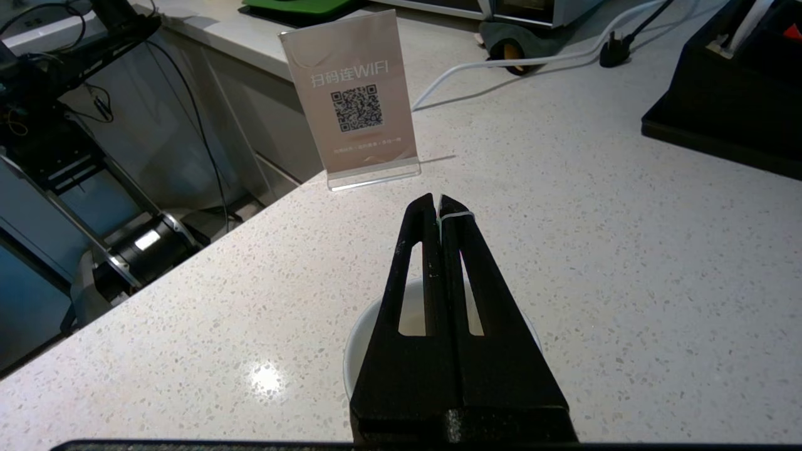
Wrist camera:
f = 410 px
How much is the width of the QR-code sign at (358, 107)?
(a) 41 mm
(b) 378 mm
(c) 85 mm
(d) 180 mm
a
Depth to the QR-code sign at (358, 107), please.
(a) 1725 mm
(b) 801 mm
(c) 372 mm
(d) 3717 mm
c
